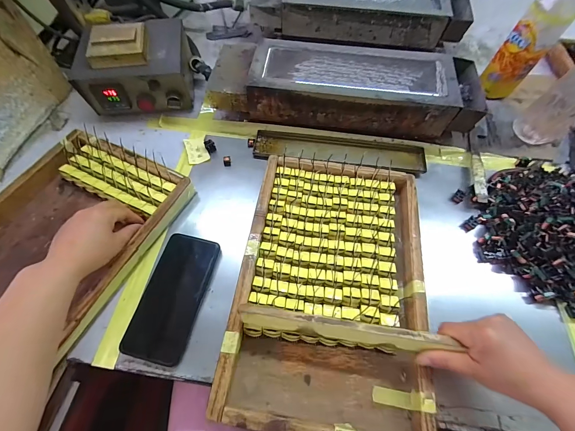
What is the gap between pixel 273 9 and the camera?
0.57m

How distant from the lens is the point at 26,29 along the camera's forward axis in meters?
0.45

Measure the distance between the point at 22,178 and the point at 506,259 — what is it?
737 millimetres

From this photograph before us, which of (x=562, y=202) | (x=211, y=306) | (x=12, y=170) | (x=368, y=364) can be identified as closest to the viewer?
(x=368, y=364)

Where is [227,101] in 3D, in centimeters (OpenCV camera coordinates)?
(-10.4, -19.6, 46.5)

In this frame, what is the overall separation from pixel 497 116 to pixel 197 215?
0.59 metres

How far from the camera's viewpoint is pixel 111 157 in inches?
16.75

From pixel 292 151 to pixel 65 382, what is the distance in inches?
24.15

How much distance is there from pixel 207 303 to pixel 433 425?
0.29m

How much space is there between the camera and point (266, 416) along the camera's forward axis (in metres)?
0.29

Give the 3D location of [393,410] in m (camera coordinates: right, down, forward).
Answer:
(0.122, 0.224, 0.315)

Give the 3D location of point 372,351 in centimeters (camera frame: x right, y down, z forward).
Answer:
(10.6, 17.0, 34.3)

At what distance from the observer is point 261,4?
57.6 centimetres

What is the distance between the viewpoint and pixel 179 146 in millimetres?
497

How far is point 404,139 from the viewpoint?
496mm

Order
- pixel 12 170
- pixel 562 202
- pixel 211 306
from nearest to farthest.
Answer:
1. pixel 211 306
2. pixel 562 202
3. pixel 12 170

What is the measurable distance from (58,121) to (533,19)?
0.85 metres

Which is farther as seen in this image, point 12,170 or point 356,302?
point 12,170

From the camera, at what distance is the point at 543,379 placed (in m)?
0.24

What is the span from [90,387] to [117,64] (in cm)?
62.9

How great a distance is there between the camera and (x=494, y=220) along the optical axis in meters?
0.42

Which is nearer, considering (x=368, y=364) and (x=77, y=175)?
(x=368, y=364)

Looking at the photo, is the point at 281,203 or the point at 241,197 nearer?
the point at 281,203
